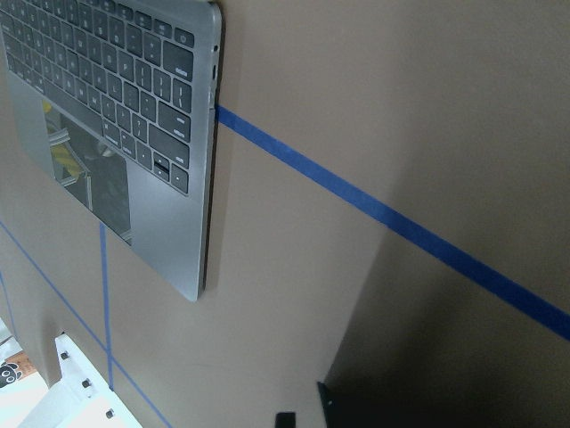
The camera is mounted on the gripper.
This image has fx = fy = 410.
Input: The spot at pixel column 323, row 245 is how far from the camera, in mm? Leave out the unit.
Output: 220
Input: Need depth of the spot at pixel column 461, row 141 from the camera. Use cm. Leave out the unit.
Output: 15.5
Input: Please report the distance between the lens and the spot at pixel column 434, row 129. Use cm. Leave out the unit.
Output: 16.1
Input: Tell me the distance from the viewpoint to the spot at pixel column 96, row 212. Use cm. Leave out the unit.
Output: 38.1
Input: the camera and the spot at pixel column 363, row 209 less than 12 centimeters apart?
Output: no
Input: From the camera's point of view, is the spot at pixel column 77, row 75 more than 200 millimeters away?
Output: yes
